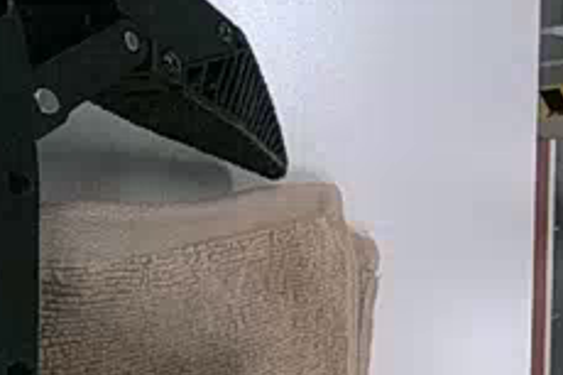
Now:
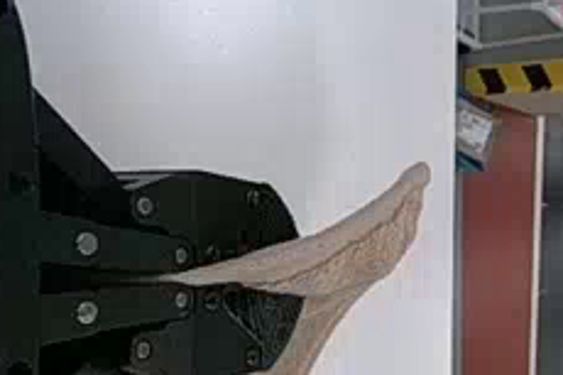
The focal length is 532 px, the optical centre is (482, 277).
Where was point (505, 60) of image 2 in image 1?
hidden
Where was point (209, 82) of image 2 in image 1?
[316, 128]
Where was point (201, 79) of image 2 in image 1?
[308, 125]
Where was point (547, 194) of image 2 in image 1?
[558, 217]
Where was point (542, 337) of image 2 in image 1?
[554, 361]
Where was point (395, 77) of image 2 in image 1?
[486, 113]
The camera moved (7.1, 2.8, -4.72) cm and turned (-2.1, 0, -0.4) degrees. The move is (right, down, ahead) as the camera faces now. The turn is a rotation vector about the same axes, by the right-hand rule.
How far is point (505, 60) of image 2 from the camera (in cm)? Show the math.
In image 1: hidden, so can't triangulate
Estimated depth ≈ 202.3 cm
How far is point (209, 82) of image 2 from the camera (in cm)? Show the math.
In image 1: (316, 128)
Lens distortion: small
With the camera's turn undone = (316, 128) rotated by (2.1, 0, 0.4) degrees = (315, 106)
Disparity in x = 315 - 209 = 106 px
Pixels from centre = 315 - 482 = -167 px
Depth = (focal length · move right - pixels from centre · move ahead) / disparity = (532 · 7.1 - (-167) · (-4.72)) / 106 = (3777.2 - 788.24) / 106 = 2988.96 / 106 = 28.2 cm
